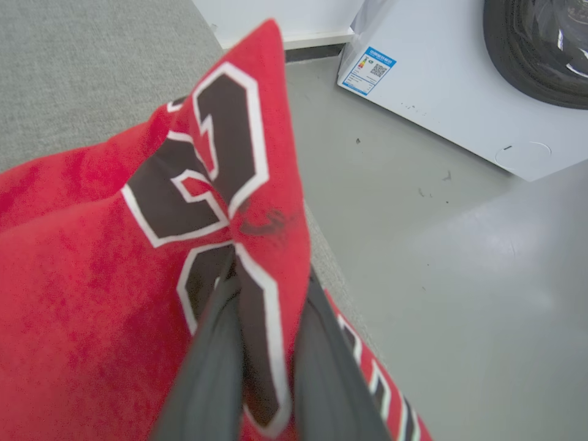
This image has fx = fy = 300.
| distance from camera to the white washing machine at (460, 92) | 63.8 cm |
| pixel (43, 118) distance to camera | 12.3 cm |
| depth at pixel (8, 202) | 9.4 cm |
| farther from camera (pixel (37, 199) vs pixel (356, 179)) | Pixel (356, 179) |
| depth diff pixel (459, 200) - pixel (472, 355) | 14.8 cm |
